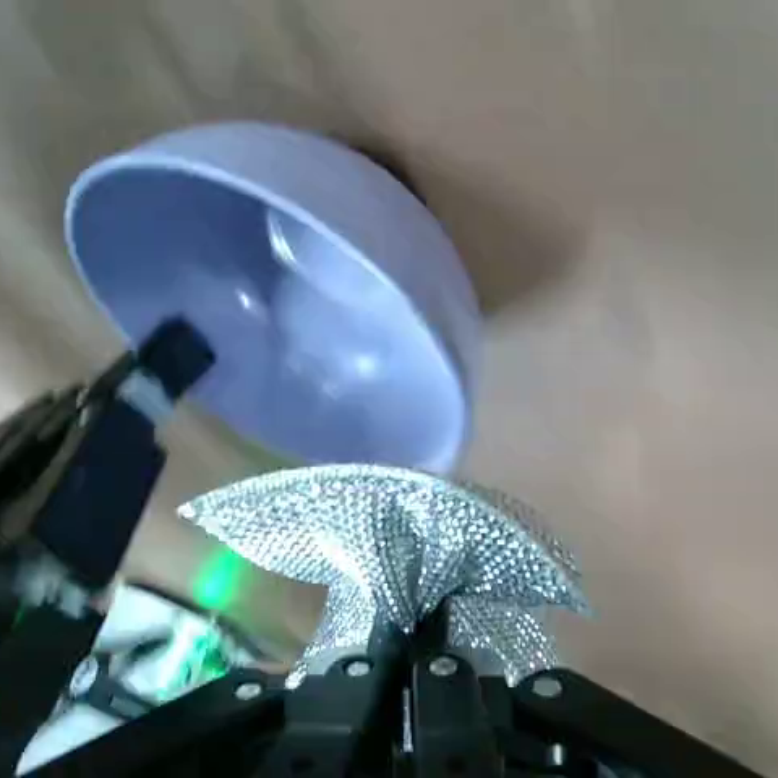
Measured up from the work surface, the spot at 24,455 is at 11.3 centimetres.
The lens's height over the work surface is 16.4 centimetres.
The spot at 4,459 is 11.7 centimetres above the work surface.
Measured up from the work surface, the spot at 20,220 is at 0.0 centimetres.
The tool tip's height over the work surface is 11.7 centimetres.
